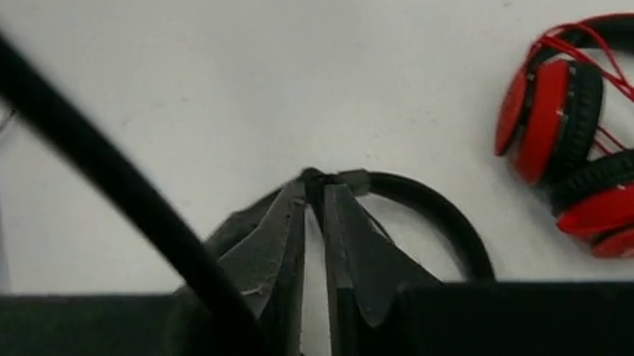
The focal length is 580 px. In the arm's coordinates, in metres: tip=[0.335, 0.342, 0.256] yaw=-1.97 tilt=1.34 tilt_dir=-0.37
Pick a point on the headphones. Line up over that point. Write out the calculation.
Headphones: pixel (627, 201)
Going straight down, the gripper lands at: (364, 330)
Gap right in the image ~ 0.155 m
Gap up in the image ~ 0.055 m
Image right, in the arm's axes = (cos(yaw), sin(yaw)) = (cos(-1.97), sin(-1.97)) = (-0.389, -0.921)
Image up, in the arm's axes = (-sin(yaw), cos(yaw)) = (0.921, -0.389)
Move = gap right * image right + gap up * image up = 0.155 * (-0.389, -0.921) + 0.055 * (0.921, -0.389) = (-0.010, -0.164) m
New position = tip + move = (0.335, 0.342) + (-0.010, -0.164) = (0.325, 0.178) m
Length of the move = sqrt((-0.010)**2 + (-0.164)**2) = 0.164 m
Lined up before moving (within 0.02 m)? 0.164 >= 0.02, so no
